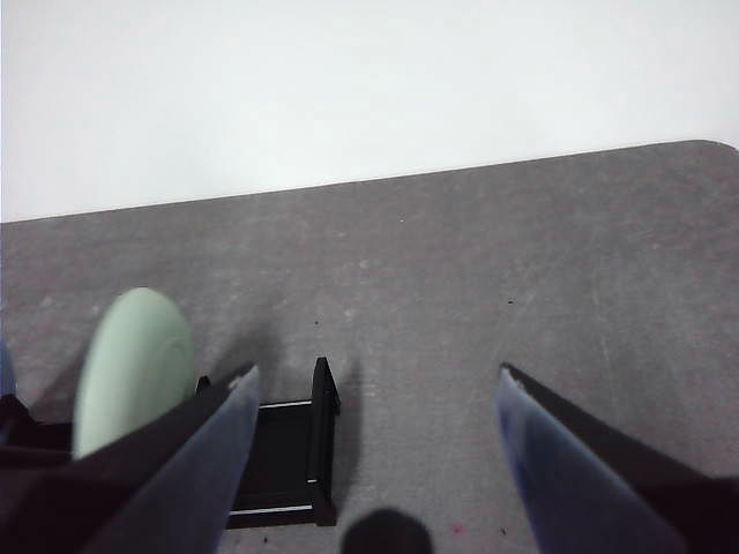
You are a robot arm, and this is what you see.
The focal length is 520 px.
the spot at (549,352) distance to camera (cm): 54.0
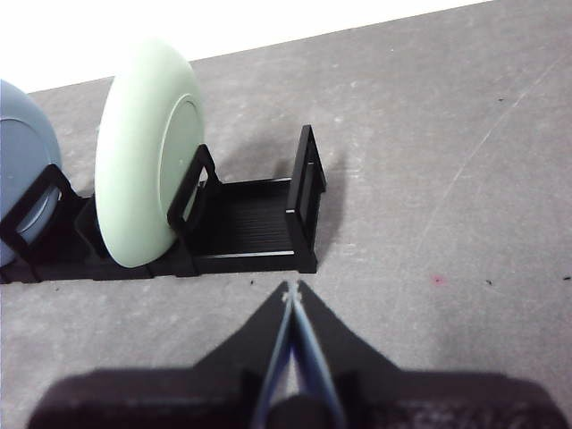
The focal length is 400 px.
the spot at (182,188) distance to camera (cm): 36.5
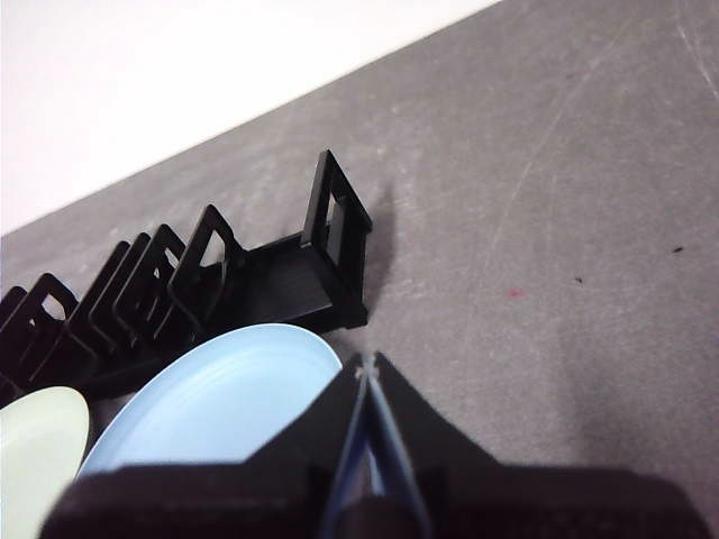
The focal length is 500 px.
the spot at (351,322) distance to camera (cm): 35.1
